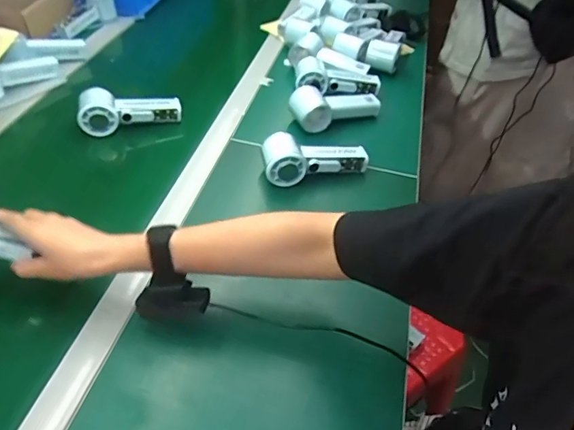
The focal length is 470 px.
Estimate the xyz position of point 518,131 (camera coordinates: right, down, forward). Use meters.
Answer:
(0.585, -0.211, 1.184)

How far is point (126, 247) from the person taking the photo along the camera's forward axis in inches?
17.95

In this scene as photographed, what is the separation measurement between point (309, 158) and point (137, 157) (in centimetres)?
34.1

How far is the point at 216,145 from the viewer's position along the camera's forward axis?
0.97 metres

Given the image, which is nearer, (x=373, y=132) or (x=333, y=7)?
(x=373, y=132)

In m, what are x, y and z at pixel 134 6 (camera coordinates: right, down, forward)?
(-0.364, -0.498, 1.117)

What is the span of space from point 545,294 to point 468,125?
3.347 feet

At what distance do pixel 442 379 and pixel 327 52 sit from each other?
622 mm

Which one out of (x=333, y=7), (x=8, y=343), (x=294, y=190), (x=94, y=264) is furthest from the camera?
(x=333, y=7)

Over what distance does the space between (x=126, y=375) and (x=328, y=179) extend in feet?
1.26

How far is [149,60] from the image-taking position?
136.9 centimetres

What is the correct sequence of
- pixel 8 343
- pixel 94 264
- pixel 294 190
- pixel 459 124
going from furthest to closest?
1. pixel 459 124
2. pixel 294 190
3. pixel 8 343
4. pixel 94 264

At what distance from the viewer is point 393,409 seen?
1.472 feet

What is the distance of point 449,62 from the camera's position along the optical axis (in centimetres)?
109.1

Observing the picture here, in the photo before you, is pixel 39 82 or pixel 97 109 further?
pixel 39 82

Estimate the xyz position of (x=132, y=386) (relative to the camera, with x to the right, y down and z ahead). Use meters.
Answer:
(-0.148, 0.164, 0.448)

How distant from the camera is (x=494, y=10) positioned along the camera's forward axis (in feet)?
3.00

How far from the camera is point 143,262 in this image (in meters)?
0.46

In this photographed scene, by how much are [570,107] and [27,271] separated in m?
1.26

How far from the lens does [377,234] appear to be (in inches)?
15.71

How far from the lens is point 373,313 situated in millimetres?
531

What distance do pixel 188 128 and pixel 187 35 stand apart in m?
0.43

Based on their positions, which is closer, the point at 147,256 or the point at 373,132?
the point at 147,256
